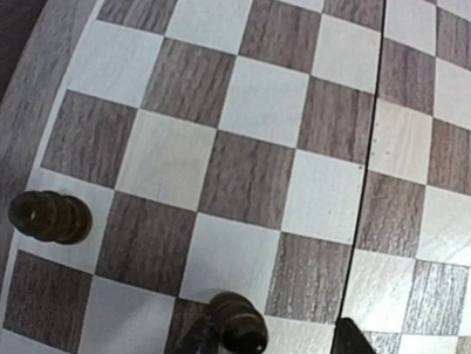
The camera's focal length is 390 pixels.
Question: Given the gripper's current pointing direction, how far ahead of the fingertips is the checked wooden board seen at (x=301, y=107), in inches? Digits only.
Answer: 3

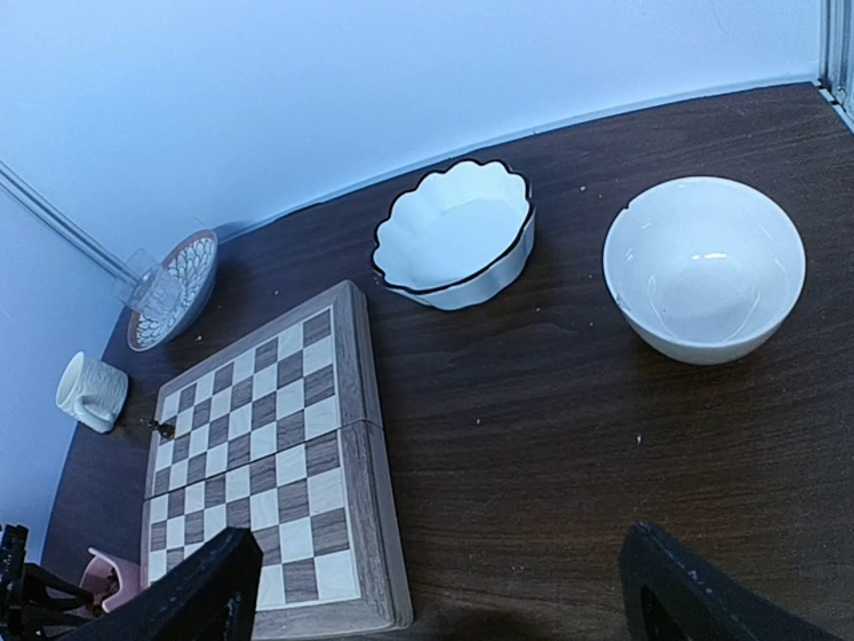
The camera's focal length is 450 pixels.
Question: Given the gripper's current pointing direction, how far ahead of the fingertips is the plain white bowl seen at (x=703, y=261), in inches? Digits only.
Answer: 7

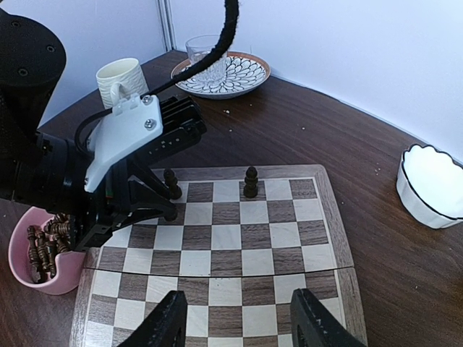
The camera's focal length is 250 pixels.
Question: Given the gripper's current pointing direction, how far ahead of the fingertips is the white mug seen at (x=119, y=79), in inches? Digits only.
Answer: 14

